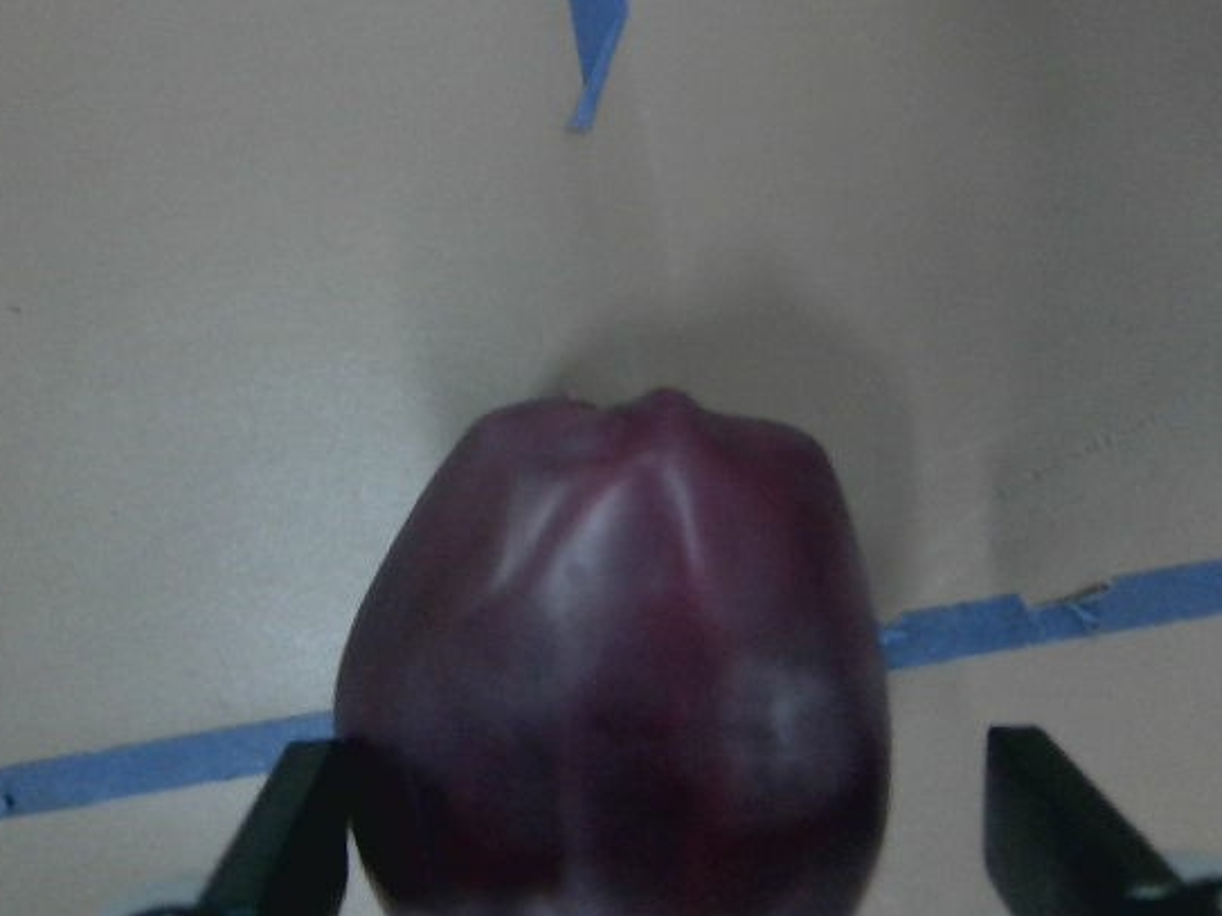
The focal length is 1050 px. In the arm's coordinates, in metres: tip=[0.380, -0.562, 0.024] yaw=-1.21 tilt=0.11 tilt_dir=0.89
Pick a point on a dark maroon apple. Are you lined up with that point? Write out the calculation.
Dark maroon apple: pixel (611, 710)
Spot straight below the gripper: (660, 757)
Offset right in the picture ~ -0.007 m
Offset up in the picture ~ 0.015 m
Picture right, in the arm's axes = (cos(yaw), sin(yaw)) = (cos(-1.21), sin(-1.21)) = (0.353, -0.936)
Picture up, in the arm's axes = (-sin(yaw), cos(yaw)) = (0.936, 0.353)
Move = offset right * picture right + offset up * picture up = -0.007 * (0.353, -0.936) + 0.015 * (0.936, 0.353) = (0.012, 0.012) m
Target = tip + move = (0.380, -0.562) + (0.012, 0.012) = (0.392, -0.550) m
Distance to move = sqrt(0.012**2 + 0.012**2) = 0.017 m
Lined up (within 0.02 m)? 0.017 < 0.02, so yes
